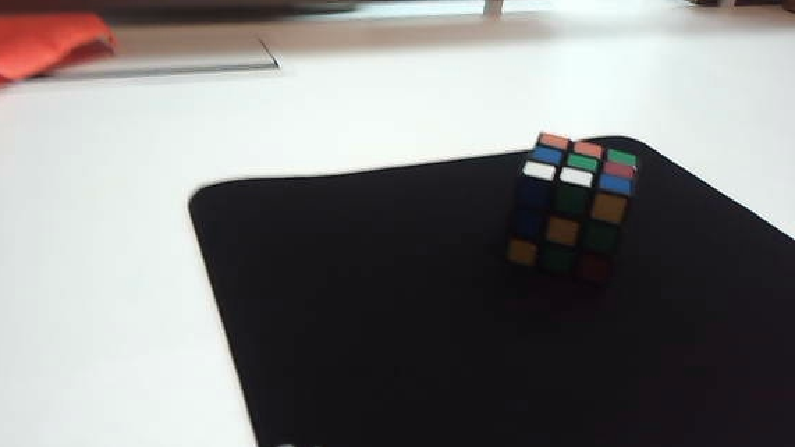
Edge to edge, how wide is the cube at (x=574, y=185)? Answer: 0.056 meters.
